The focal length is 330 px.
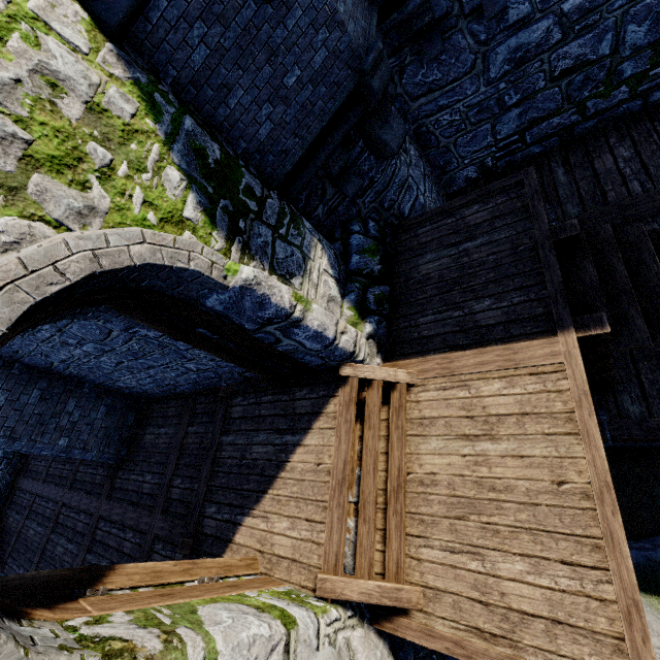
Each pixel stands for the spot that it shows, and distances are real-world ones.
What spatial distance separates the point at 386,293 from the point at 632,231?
11.0ft

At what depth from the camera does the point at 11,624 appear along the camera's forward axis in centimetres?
204

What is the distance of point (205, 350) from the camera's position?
4391 millimetres

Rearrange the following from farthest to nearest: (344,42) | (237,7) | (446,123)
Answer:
(446,123) → (344,42) → (237,7)

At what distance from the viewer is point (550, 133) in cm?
704

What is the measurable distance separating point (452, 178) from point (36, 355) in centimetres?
1035

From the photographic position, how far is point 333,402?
4.76 metres

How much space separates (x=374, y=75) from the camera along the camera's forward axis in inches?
176

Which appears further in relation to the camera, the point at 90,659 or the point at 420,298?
the point at 420,298

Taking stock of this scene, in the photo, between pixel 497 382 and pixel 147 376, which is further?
pixel 147 376

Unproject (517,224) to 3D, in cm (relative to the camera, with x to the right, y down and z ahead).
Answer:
(271, -153, 477)

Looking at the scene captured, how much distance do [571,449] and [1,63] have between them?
18.7 feet

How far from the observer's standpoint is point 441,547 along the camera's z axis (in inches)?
144

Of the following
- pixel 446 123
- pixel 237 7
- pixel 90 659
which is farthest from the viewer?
pixel 446 123

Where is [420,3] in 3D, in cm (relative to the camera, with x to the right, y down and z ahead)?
(140, -507, 513)

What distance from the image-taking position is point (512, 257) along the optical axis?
461 cm

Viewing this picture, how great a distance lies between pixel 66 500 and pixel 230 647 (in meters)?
11.0

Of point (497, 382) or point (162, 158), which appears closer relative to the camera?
point (162, 158)

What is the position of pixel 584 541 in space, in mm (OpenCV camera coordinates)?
(2309, 1925, 2998)

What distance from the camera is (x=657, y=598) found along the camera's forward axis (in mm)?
4207

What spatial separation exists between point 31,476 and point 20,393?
28.3 ft

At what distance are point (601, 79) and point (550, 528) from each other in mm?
7721

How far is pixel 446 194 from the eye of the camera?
8672 millimetres
